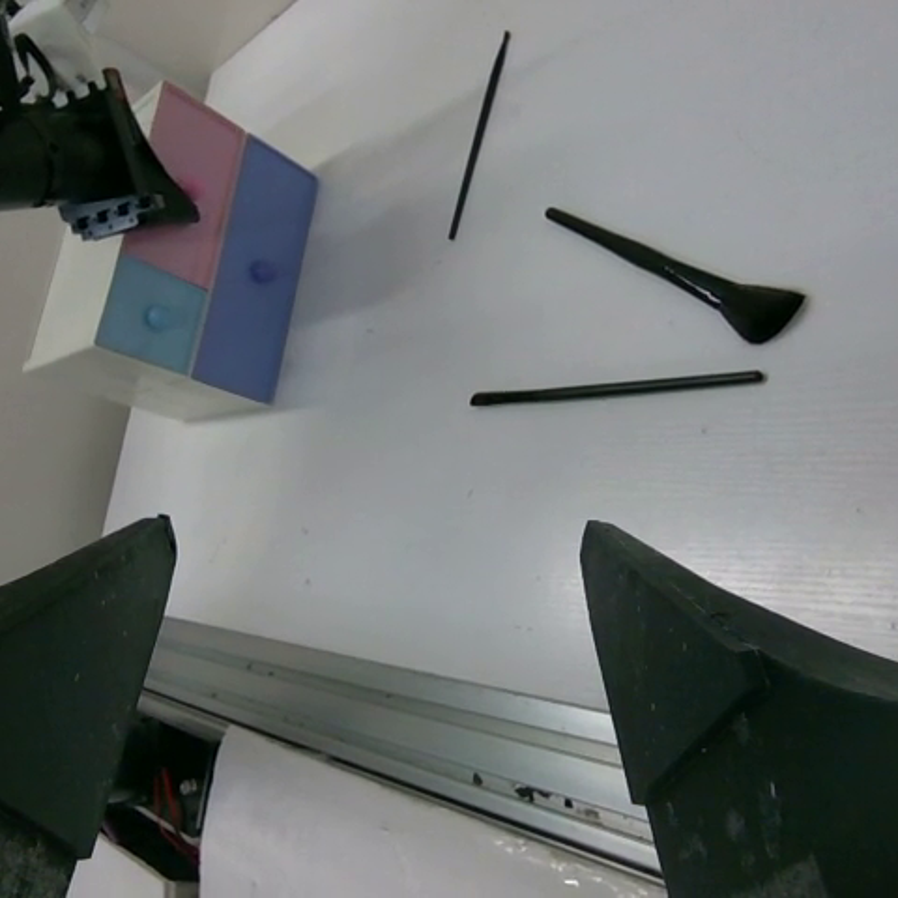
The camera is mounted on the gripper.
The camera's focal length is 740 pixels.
> Can I get the width of the blue drawer at (x=242, y=345) (cm)? Leave out the unit.
7.2
> how far the blue drawer at (x=242, y=345) from the pink drawer at (x=195, y=141)
Report lengths in cm. Leave out the unit.
17.5
> Estimate the distance from the camera to the blue drawer at (x=242, y=345). Report lengths in cm. Leave out the unit.
62.5
